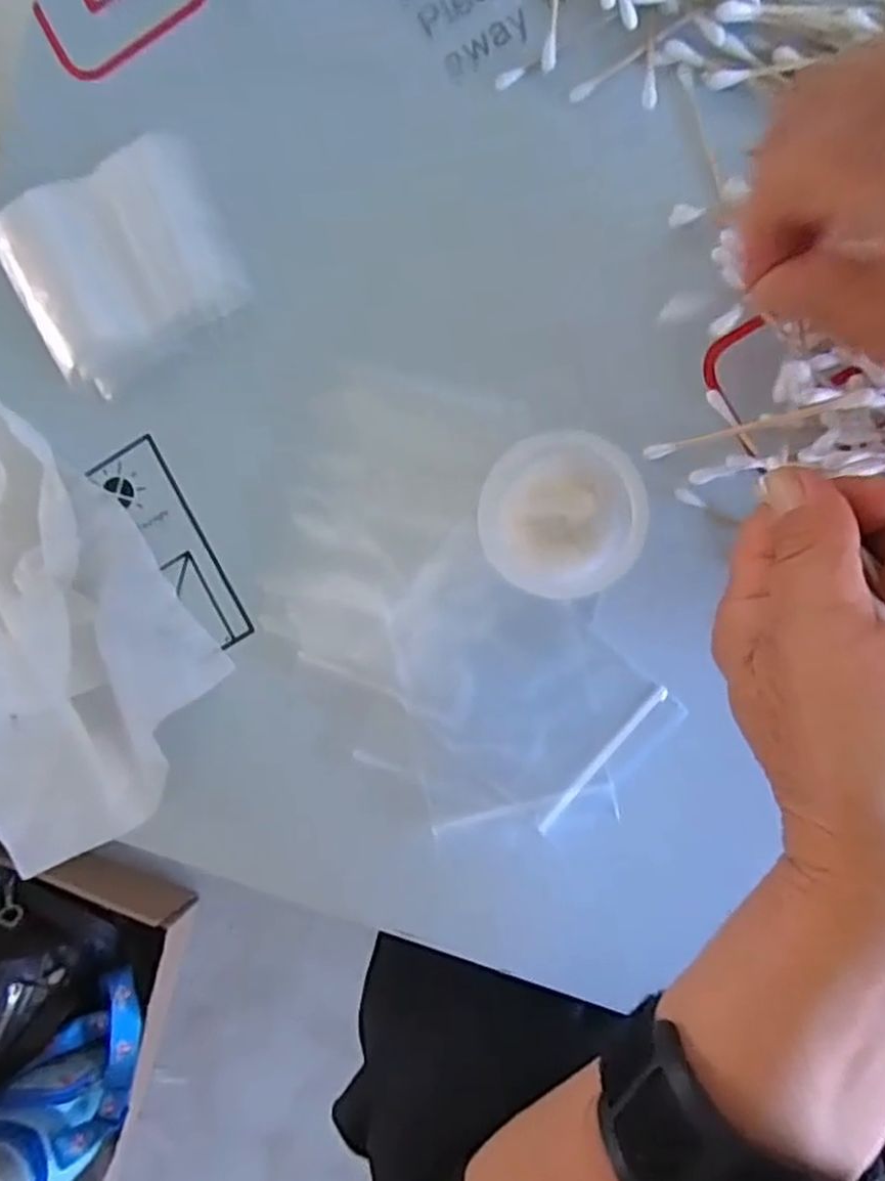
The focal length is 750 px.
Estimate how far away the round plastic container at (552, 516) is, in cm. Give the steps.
Endpoints: (476, 516), (649, 516)
Real size ~ 6.1 cm
Apparent size = 649 - 476 = 173 px
Distance from the camera = focal length * real size / apparent size = 750 * 6.1 / 173 = 26.4 cm
